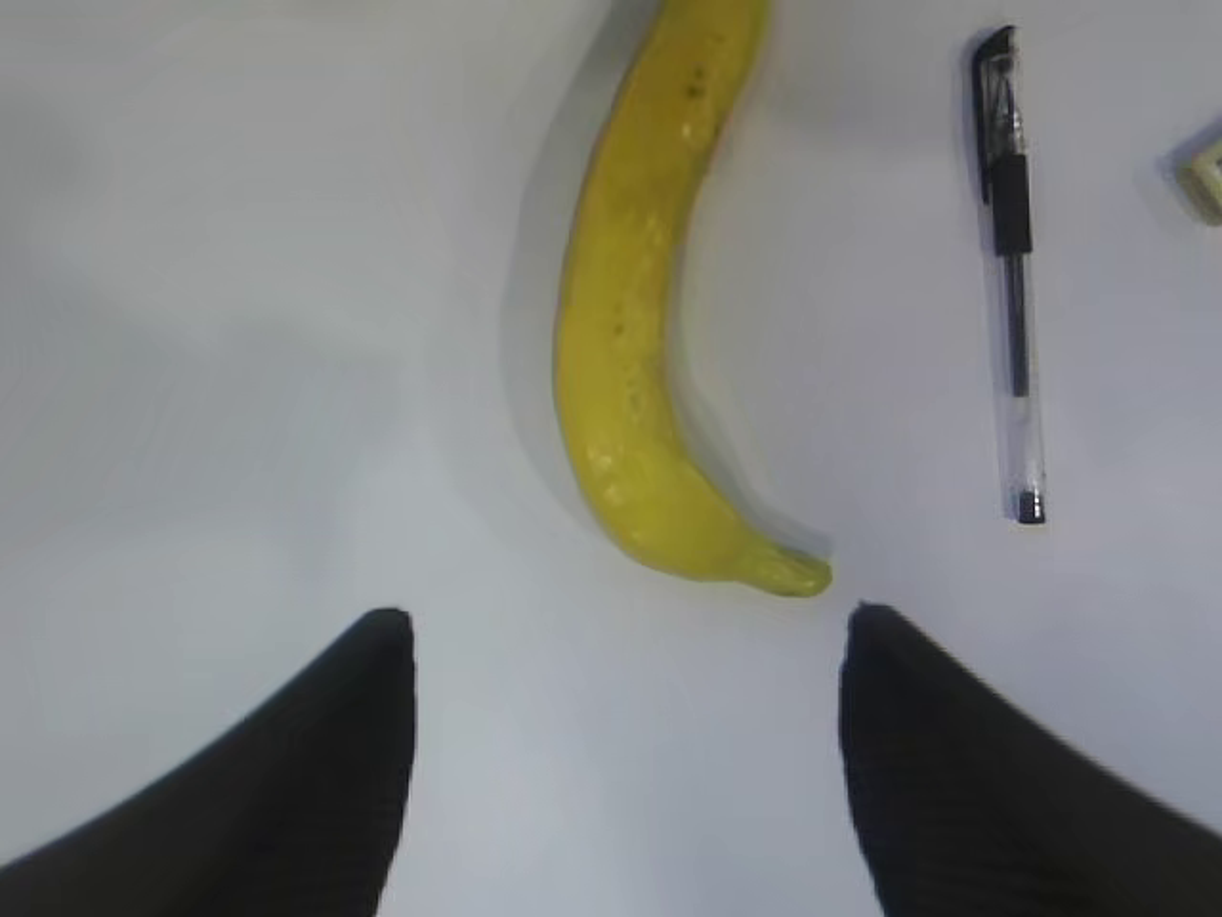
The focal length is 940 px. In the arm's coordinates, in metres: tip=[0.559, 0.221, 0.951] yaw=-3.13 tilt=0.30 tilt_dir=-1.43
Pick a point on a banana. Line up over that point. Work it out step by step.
Banana: pixel (655, 505)
Where the gripper would land: (642, 502)
Offset right in the image ≈ 0.004 m
Offset up in the image ≈ -0.001 m
Image right, in the arm's axes = (cos(yaw), sin(yaw)) = (cos(-3.13), sin(-3.13)) = (-1.000, -0.012)
Image up, in the arm's axes = (-sin(yaw), cos(yaw)) = (0.012, -1.000)
Move = offset right · image right + offset up · image up = 0.004 · (-1.000, -0.012) + (-0.001) · (0.012, -1.000) = (-0.004, 0.001) m
Target = tip + move = (0.559, 0.221) + (-0.004, 0.001) = (0.555, 0.222) m
Distance to move = √((-0.004)² + 0.001²) = 0.004 m
Lined up before the move (within 0.02 m)? 0.004 < 0.02, so yes
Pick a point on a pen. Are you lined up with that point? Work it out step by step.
Pen: pixel (995, 65)
Where the gripper would land: (642, 502)
Offset right in the image ≈ 0.106 m
Offset up in the image ≈ 0.132 m
Image right, in the arm's axes = (cos(yaw), sin(yaw)) = (cos(-3.13), sin(-3.13)) = (-1.000, -0.012)
Image up, in the arm's axes = (-sin(yaw), cos(yaw)) = (0.012, -1.000)
Move = offset right · image right + offset up · image up = 0.106 · (-1.000, -0.012) + 0.132 · (0.012, -1.000) = (-0.104, -0.133) m
Target = tip + move = (0.559, 0.221) + (-0.104, -0.133) = (0.455, 0.088) m
Distance to move = √((-0.104)² + (-0.133)²) = 0.169 m
Lined up (within 0.02 m)? 0.169 ≥ 0.02, so no
